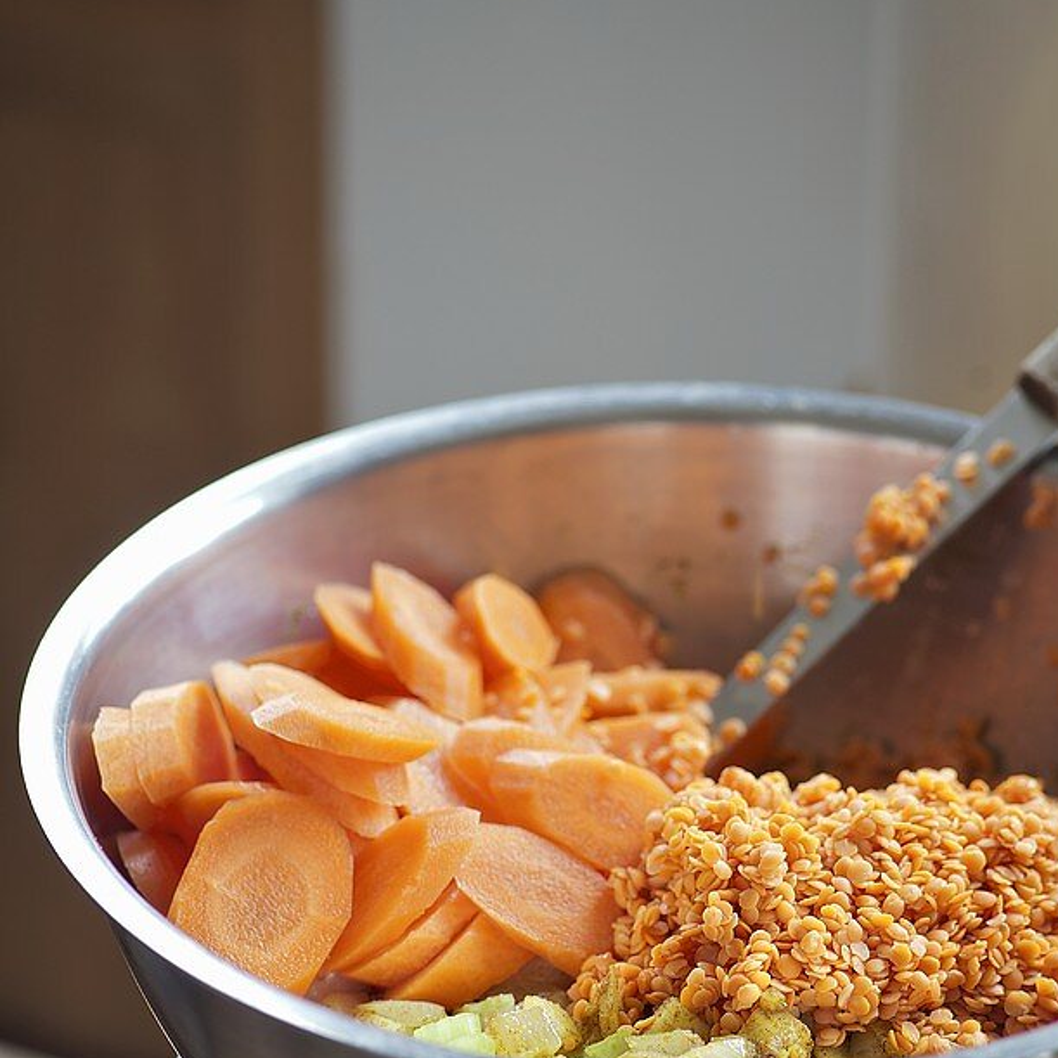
real length of the sliced carrot at 335,719:
4 centimetres
